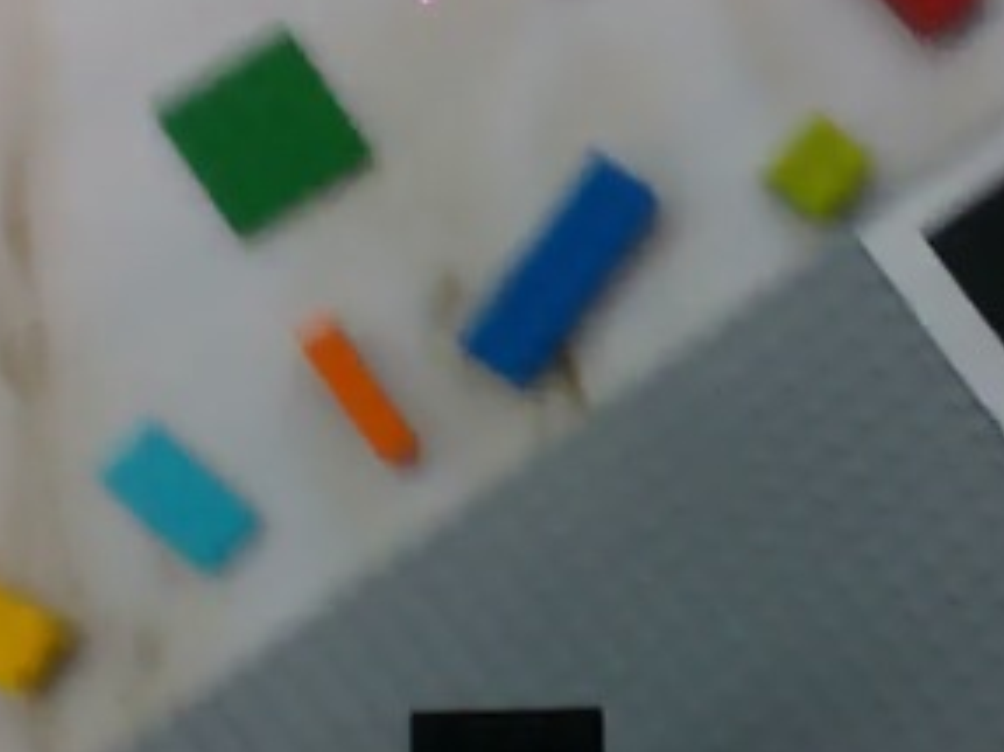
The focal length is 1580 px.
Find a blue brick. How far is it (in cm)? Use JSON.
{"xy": [575, 257], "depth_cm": 31.1}
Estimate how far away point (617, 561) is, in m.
0.322
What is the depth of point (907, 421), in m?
0.321
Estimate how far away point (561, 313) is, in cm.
31.2
